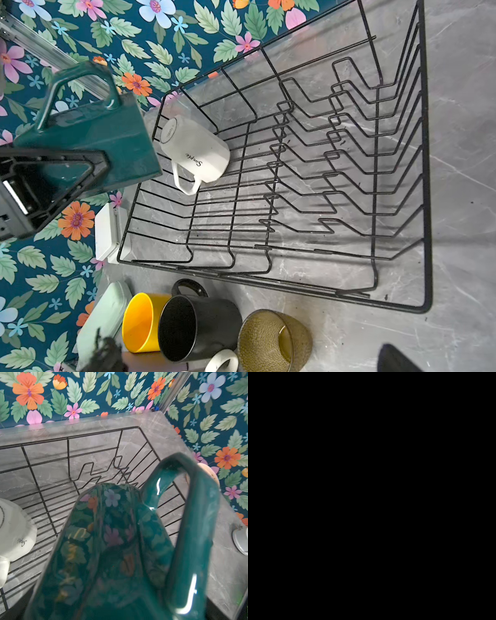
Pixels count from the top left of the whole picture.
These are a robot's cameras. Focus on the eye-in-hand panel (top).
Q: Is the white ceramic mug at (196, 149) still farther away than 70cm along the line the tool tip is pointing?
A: no
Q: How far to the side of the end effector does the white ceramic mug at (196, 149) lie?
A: left by 3in
